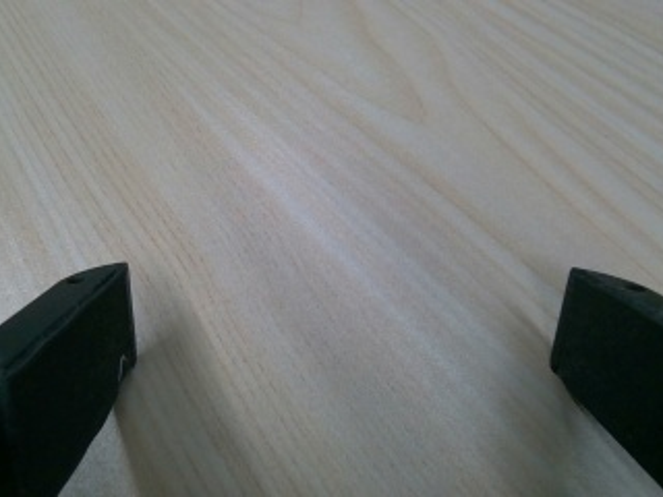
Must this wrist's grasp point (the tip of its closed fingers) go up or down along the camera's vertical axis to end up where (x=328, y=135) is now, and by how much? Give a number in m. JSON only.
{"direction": "up", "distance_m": 0.038}

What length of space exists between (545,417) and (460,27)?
122 mm

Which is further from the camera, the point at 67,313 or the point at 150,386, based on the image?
the point at 150,386

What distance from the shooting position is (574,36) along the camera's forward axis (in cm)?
15.3

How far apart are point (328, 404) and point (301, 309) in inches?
0.85

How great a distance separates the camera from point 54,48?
0.138 metres

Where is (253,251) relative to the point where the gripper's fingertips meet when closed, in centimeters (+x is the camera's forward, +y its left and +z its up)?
(-0.4, 1.9, 0.6)

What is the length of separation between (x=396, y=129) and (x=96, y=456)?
109 mm

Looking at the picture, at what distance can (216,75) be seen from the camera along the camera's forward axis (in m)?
0.135

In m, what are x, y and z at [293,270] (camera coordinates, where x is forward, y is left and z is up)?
(0.108, 0.009, -0.005)

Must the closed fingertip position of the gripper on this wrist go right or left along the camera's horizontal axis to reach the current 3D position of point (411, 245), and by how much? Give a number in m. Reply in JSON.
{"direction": "right", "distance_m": 0.019}

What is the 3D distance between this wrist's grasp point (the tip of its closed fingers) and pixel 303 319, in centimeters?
1.6

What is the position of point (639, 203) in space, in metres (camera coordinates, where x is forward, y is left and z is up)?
(0.123, -0.080, 0.012)

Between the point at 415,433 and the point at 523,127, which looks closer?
the point at 415,433

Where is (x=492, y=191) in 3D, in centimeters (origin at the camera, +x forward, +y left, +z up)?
(12.2, -4.2, 1.5)

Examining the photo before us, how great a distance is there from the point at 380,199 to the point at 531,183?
0.136 feet

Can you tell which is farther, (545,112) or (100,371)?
(545,112)

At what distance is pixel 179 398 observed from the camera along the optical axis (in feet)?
0.302

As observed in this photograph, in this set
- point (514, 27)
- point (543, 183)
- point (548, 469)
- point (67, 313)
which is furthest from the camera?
point (514, 27)

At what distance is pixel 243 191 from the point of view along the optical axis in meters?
0.117

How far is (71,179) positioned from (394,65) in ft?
0.331

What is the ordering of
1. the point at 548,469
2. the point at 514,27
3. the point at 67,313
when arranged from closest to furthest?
the point at 67,313
the point at 548,469
the point at 514,27

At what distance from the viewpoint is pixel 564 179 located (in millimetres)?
126

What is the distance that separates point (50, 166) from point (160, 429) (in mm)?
78

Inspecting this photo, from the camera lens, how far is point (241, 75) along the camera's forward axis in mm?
136

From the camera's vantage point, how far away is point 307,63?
0.140 m

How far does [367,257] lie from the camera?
0.362 feet
